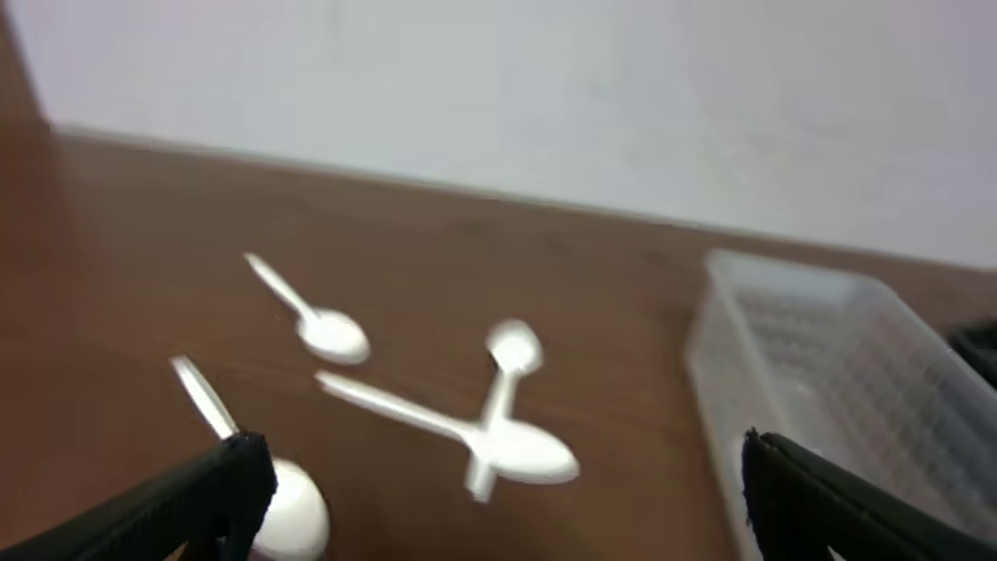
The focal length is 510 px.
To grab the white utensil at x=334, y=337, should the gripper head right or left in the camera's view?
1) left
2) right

1)

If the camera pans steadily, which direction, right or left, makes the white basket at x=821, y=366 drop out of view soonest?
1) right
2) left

2)

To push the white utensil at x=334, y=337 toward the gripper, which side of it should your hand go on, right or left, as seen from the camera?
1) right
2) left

2)

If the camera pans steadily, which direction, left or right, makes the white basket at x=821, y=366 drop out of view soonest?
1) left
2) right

1)

